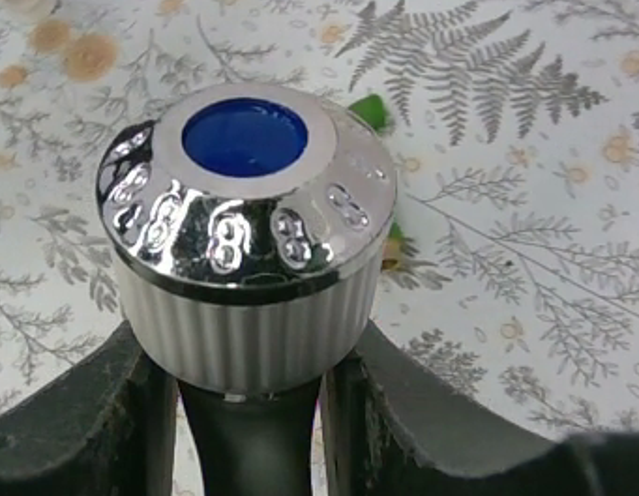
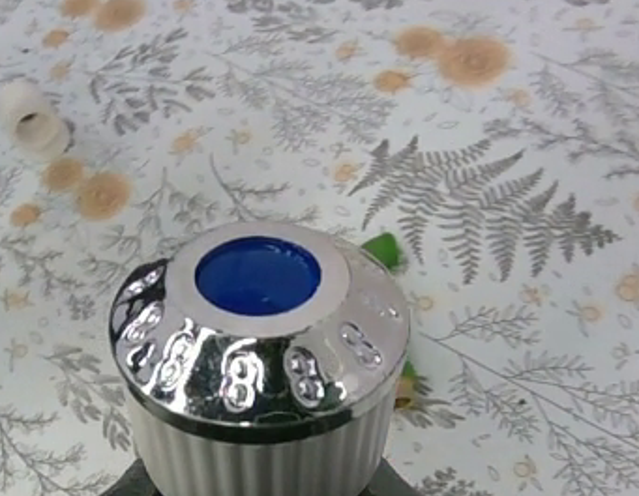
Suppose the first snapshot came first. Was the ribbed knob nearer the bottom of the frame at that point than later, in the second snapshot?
No
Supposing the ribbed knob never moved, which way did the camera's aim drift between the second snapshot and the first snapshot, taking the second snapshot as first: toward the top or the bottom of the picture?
The bottom
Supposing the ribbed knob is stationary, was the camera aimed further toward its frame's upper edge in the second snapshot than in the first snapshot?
Yes
